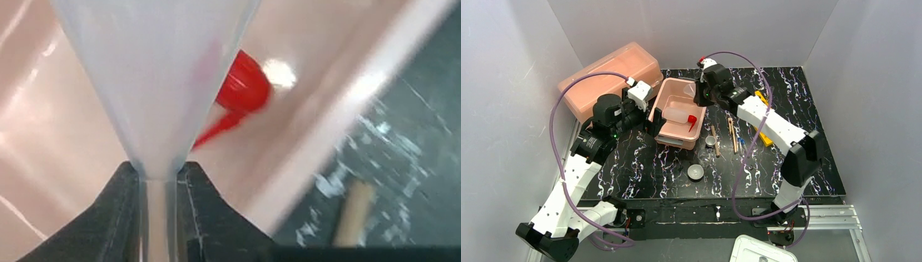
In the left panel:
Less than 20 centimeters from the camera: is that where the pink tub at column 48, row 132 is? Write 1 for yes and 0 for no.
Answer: 0
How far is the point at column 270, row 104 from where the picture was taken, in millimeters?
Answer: Roughly 347 millimeters.
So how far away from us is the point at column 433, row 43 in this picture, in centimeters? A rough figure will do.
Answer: It's about 34 centimeters away.
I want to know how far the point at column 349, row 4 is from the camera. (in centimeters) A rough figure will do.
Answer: Estimated at 34 centimeters.
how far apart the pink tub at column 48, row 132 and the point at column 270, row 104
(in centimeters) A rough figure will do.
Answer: Roughly 16 centimeters.
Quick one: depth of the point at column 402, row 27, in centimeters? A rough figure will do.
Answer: Estimated at 21 centimeters.
